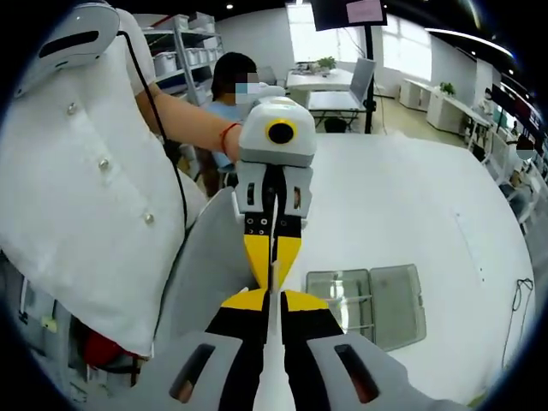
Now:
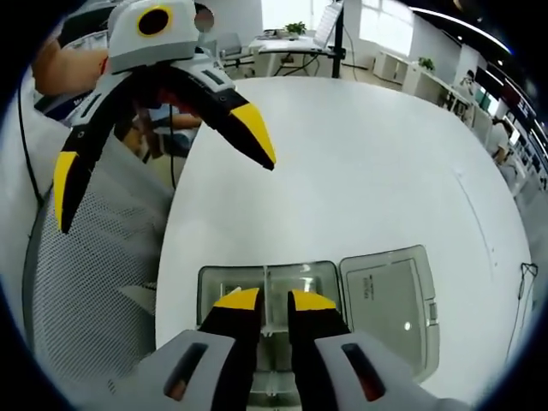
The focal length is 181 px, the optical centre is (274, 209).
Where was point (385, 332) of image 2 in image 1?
[392, 309]
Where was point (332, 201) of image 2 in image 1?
[366, 241]
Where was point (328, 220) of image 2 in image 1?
[364, 252]
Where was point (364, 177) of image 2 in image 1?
[385, 226]
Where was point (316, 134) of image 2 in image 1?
[357, 195]
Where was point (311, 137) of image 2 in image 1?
[354, 197]
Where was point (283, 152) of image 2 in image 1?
[338, 209]
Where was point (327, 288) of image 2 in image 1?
[363, 284]
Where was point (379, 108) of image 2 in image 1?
[402, 164]
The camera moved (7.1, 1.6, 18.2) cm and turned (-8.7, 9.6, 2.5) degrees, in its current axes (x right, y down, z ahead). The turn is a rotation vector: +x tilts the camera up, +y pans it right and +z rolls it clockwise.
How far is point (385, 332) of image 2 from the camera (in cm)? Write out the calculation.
In image 1: (392, 309)
Lens distortion: too large to triangulate
Depth ~ 11.7 cm
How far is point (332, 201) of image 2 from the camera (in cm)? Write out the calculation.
In image 1: (366, 241)
Lens distortion: too large to triangulate
Depth ~ 22.7 cm
